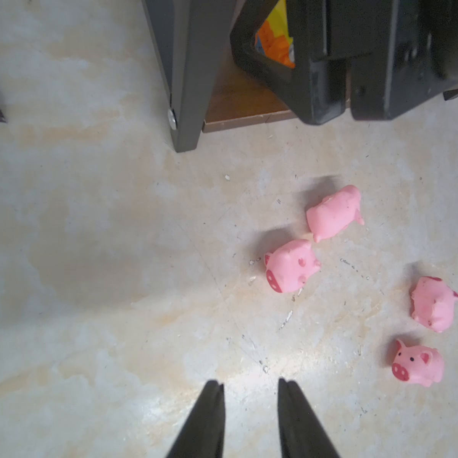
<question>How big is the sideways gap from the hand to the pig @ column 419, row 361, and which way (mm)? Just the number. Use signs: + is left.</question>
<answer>-148</answer>
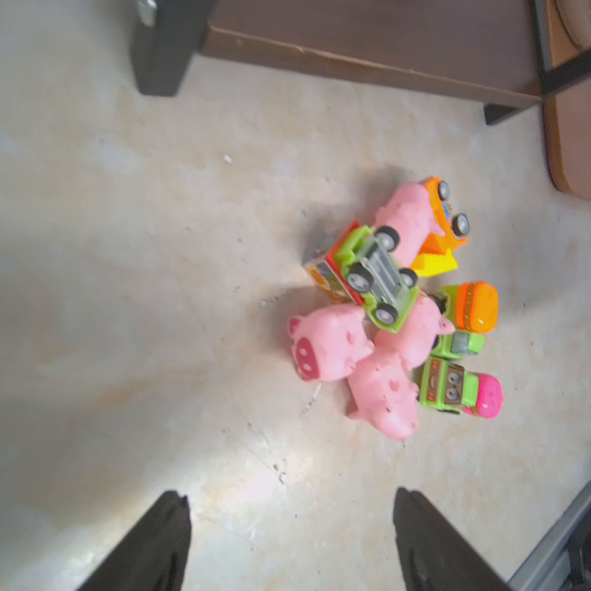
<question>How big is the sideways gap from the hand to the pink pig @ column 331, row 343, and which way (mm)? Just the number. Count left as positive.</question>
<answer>-23</answer>
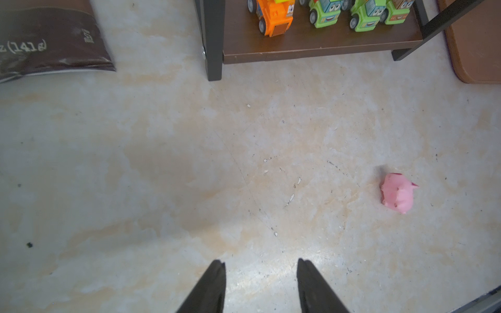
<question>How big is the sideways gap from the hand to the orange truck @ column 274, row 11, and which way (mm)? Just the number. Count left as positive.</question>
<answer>-17</answer>
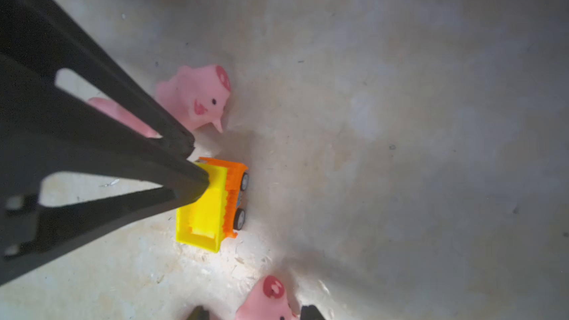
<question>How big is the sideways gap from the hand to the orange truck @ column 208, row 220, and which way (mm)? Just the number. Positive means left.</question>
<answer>+31</answer>
